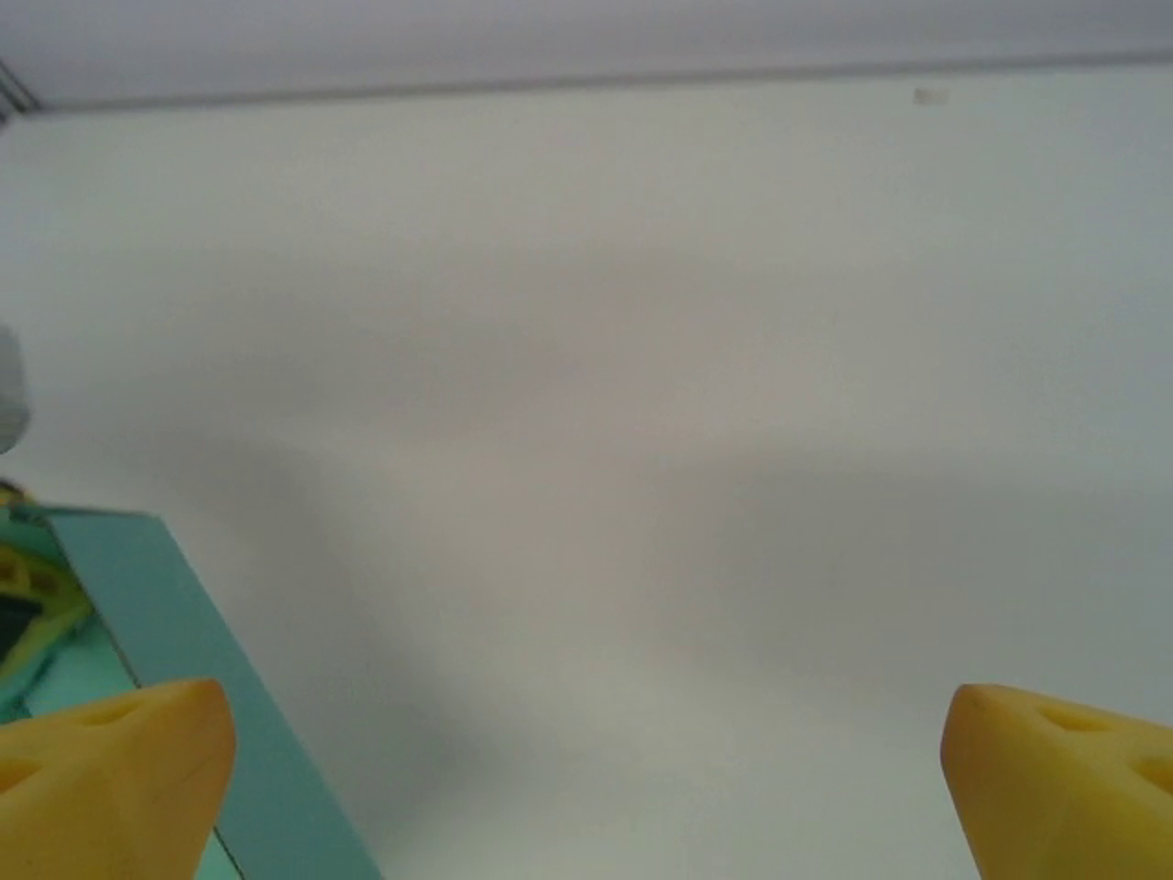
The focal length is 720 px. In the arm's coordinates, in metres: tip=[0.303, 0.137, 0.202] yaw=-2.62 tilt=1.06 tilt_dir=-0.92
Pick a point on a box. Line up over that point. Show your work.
Box: pixel (165, 605)
Going straight down, the gripper lands at: (725, 836)
Offset right in the image ≈ -0.158 m
Offset up in the image ≈ 0.058 m
Image right, in the arm's axes = (cos(yaw), sin(yaw)) = (cos(-2.62), sin(-2.62)) = (-0.867, -0.498)
Image up, in the arm's axes = (-sin(yaw), cos(yaw)) = (0.498, -0.867)
Move = offset right × image right + offset up × image up = -0.158 × (-0.867, -0.498) + 0.058 × (0.498, -0.867) = (0.166, 0.028) m
New position = tip + move = (0.303, 0.137) + (0.166, 0.028) = (0.469, 0.165) m
Distance to move = √(0.166² + 0.028²) = 0.168 m
Lined up already (within 0.02 m)? 0.168 ≥ 0.02, so no
